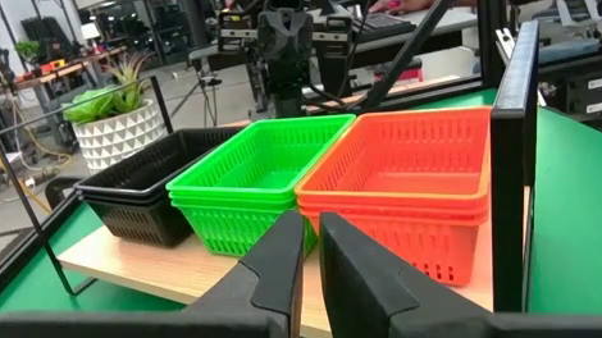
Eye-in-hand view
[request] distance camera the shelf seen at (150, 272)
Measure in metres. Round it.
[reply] Close to 0.36 metres.
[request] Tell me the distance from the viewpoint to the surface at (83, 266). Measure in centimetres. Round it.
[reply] 40 centimetres from the camera.
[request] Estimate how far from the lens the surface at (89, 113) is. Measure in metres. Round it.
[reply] That's 0.64 metres.
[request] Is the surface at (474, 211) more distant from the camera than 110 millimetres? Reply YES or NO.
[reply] YES
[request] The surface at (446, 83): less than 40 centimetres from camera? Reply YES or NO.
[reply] NO
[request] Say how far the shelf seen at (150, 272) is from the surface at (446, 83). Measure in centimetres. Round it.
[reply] Close to 69 centimetres.
